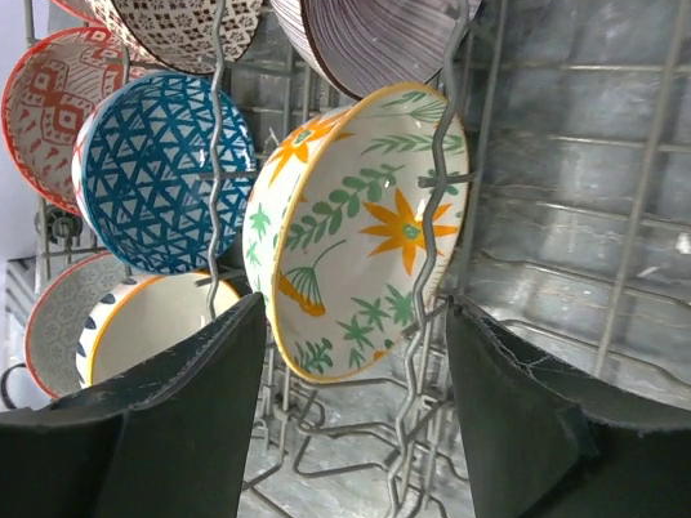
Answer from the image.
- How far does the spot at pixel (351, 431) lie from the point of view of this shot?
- 32.4 cm.
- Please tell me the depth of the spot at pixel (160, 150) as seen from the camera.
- 32.8 cm.
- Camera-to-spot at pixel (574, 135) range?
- 21.3 cm.
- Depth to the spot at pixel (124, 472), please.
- 6.0 cm.
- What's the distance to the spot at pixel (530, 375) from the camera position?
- 8.7 cm.
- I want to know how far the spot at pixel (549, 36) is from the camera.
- 21.3 cm.
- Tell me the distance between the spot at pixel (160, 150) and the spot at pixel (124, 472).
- 29.9 cm.
